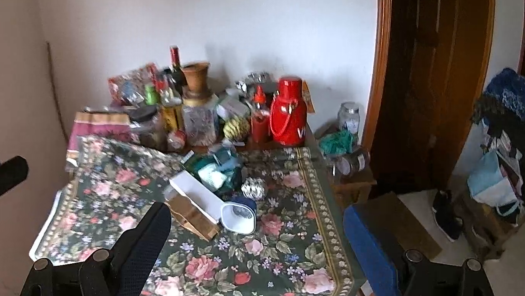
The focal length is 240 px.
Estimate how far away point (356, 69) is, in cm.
91.7
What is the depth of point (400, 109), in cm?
169.2
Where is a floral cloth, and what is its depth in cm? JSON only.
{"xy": [262, 274], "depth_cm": 36.9}
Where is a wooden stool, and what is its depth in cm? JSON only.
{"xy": [397, 220], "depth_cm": 73.2}
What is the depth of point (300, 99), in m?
0.62
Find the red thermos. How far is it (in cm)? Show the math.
Pixel: (288, 116)
Edge pixels: (286, 146), (291, 76)
Apparent span = sqrt((291 - 286)^2 + (146 - 76)^2) = 70 px
Actual span: about 19.5 cm
Depth = focal length * actual span / apparent span = 240 * 19.5 / 70 = 66.9 cm
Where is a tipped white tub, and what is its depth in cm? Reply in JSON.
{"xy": [239, 216], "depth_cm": 44.7}
